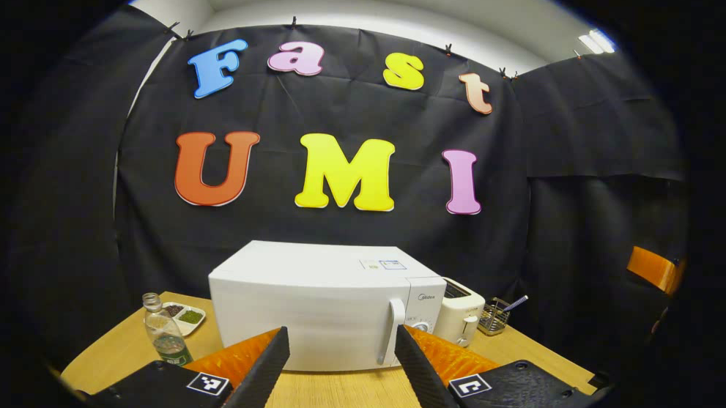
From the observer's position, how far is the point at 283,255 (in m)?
0.461

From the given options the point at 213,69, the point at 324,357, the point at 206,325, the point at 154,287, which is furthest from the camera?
the point at 213,69

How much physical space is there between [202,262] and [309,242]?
1.269 feet

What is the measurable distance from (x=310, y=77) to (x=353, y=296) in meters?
0.888

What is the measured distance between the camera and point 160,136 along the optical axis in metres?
0.582

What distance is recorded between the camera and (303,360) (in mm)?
320

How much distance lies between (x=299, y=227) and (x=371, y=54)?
2.969 feet

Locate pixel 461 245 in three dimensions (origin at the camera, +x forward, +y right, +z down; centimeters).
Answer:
(87.3, 39.9, 18.2)

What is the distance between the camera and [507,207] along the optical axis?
0.946 m

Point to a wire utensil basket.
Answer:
(493,318)

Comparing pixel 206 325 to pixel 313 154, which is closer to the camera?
pixel 206 325

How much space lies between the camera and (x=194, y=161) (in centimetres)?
63.7

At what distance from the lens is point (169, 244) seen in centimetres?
58.8

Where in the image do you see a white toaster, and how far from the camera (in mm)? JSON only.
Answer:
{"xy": [461, 311], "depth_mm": 428}

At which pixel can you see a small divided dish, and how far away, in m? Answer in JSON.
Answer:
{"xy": [184, 316], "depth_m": 0.407}

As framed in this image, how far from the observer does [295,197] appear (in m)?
0.749

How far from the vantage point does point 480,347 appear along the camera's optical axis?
0.451 meters

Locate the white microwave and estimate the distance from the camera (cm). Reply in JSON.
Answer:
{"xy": [314, 304], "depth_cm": 31.4}

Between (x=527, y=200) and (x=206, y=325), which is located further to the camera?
(x=527, y=200)

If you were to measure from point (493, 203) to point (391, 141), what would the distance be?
538mm

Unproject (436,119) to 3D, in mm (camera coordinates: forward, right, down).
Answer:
(896, 308, -406)
